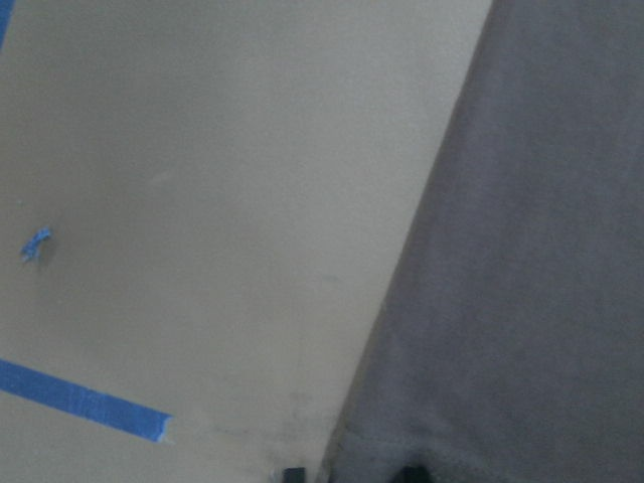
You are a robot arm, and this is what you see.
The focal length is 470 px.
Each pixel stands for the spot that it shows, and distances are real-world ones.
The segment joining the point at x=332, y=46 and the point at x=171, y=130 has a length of 57mm.
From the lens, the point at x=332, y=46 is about 147mm away.
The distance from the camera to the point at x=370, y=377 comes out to 151mm.
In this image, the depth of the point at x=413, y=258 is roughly 149mm.
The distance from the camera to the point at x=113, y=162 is 150mm.
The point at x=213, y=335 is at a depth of 152mm.
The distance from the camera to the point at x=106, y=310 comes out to 152mm.
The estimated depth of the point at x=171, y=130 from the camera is 149mm.
